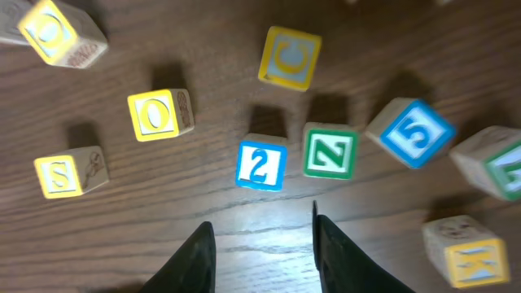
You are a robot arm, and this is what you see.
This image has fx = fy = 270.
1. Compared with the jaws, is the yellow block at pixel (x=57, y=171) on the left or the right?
left
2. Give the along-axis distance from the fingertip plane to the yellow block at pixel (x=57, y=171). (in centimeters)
8.5
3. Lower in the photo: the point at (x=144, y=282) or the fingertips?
the point at (x=144, y=282)
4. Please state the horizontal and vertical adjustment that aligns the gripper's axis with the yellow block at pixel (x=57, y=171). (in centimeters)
14.0 left, 2.1 down
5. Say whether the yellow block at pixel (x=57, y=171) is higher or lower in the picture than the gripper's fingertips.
higher
